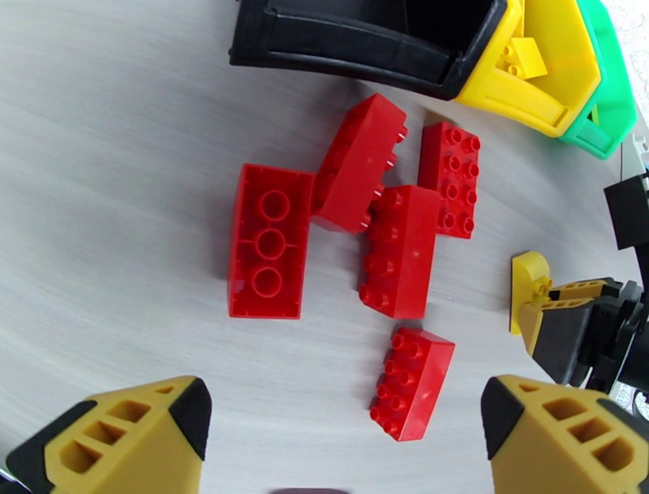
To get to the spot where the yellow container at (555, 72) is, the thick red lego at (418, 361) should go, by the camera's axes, 12.9 cm to the right, 19.8 cm up and 2.5 cm forward.
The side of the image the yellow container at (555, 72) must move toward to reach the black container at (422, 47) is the left.
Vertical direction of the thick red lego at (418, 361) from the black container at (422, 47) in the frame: down
